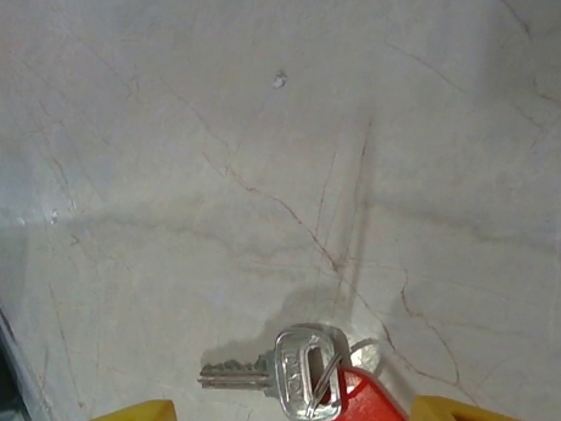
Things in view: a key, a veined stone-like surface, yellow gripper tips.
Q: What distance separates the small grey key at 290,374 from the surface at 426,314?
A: 4.2 cm
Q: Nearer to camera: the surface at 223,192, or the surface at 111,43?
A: the surface at 223,192
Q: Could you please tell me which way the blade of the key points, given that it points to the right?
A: It actually points left.
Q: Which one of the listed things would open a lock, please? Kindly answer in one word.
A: Key
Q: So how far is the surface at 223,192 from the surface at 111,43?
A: 8.1 cm
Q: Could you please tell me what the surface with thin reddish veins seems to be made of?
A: Marble or similar stone
